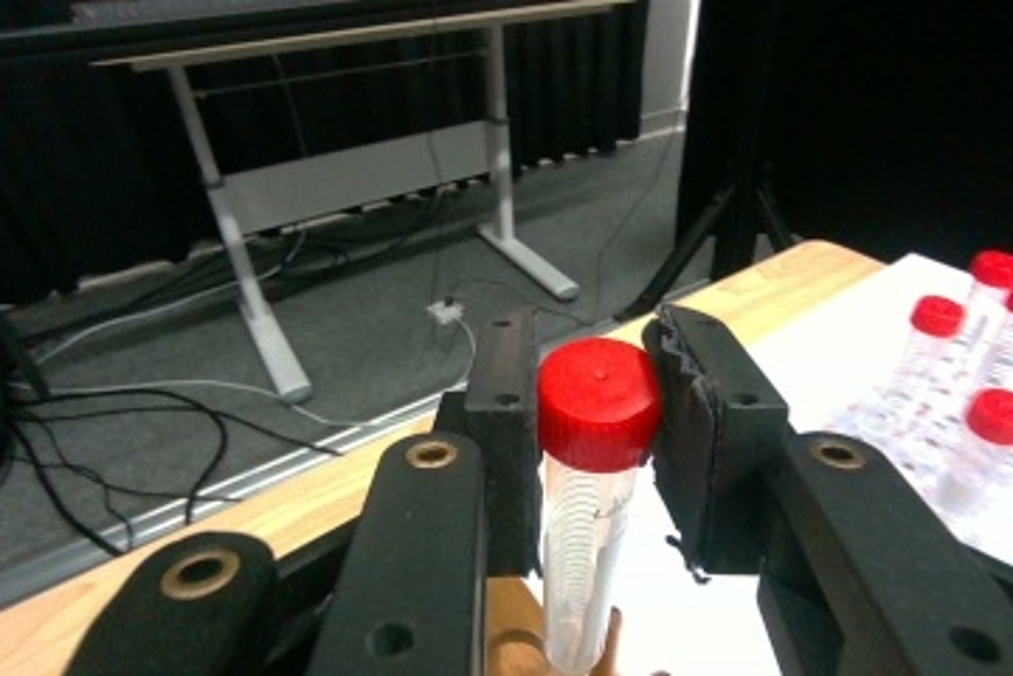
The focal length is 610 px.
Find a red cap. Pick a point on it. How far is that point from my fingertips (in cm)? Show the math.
Where the fingertips would meet: pixel (592, 379), depth ≈ 11.4 cm
Red cap: pixel (600, 390), depth ≈ 8.4 cm
Ahead = object depth − fingertip depth = 8.4 − 11.4 = -3.0 cm
Right of the fingertips ≈ -0.1 cm
Down from the fingertips ≈ 0.0 cm
Total distance = √(ahead² + right² + down²) = √((-3.0)² + (-0.1)² + 0.0²) = 3.0 cm
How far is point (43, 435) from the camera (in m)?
1.30
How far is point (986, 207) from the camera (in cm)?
101.1
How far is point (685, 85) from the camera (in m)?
2.73
